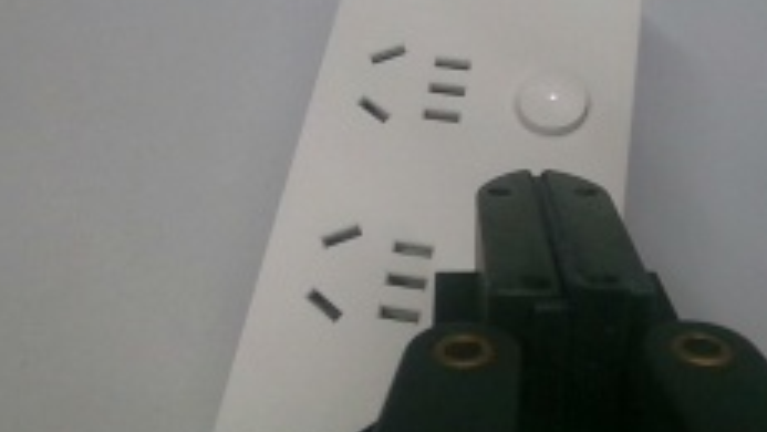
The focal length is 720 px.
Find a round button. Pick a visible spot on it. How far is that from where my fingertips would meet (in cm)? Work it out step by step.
Where the fingertips would meet: at (513, 241), depth ≈ 11.2 cm
Round button: at (552, 98), depth ≈ 14.7 cm
Ahead = object depth − fingertip depth = 14.7 − 11.2 = 3.5 cm
Right of the fingertips ≈ 1.1 cm
Down from the fingertips ≈ -2.7 cm
Straight-line distance = √(ahead² + right² + down²) = √(3.5² + 1.1² + (-2.7)²) = 4.6 cm
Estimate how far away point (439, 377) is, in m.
0.07
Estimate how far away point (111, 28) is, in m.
0.20
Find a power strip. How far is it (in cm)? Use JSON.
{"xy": [476, 81], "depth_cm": 15.1}
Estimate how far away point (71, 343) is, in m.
0.16
